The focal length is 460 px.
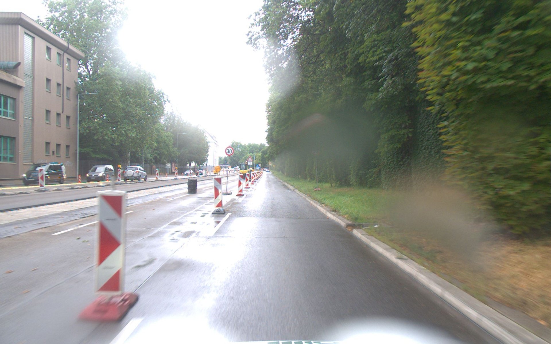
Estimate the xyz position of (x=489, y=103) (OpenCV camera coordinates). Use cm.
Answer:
(340, -101, 752)

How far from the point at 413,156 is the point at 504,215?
13520 millimetres

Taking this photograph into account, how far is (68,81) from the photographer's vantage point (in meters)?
61.1

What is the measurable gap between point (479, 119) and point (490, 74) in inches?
46.4

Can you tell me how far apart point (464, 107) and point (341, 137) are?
2555 cm

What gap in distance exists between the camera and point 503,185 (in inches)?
283

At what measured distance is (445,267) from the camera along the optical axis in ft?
22.0

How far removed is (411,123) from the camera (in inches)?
911

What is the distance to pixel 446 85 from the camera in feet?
25.8

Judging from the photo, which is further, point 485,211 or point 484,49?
point 485,211

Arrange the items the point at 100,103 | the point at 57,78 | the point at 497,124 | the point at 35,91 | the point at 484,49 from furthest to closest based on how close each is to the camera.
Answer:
the point at 100,103 → the point at 57,78 → the point at 35,91 → the point at 497,124 → the point at 484,49

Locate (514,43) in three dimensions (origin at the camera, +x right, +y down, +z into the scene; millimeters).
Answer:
(3496, -1793, 6911)

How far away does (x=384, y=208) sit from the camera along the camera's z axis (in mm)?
15977

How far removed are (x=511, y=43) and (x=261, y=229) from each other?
23.2 ft

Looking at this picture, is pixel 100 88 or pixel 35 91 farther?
pixel 100 88

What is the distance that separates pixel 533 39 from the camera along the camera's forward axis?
22.6 ft

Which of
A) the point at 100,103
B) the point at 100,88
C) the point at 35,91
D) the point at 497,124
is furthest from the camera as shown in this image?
the point at 100,103

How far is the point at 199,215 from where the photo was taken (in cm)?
1615

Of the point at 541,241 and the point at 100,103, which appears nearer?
the point at 541,241

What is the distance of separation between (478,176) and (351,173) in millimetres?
25341

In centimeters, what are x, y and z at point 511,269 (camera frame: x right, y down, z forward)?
(306, 126, 612)

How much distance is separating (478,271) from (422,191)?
1414cm

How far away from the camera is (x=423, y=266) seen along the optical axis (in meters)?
7.02
